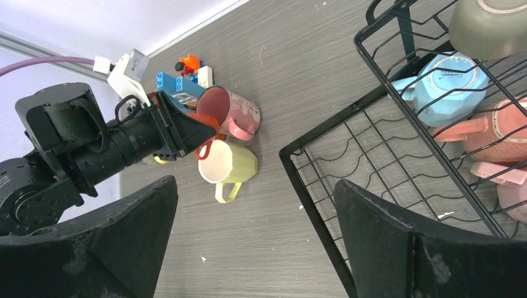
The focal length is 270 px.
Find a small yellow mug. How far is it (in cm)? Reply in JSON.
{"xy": [229, 167], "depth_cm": 48.9}
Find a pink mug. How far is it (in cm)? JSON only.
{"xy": [235, 112], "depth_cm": 51.1}
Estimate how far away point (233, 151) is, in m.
0.49
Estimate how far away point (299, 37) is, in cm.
57.2
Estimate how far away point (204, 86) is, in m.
0.66
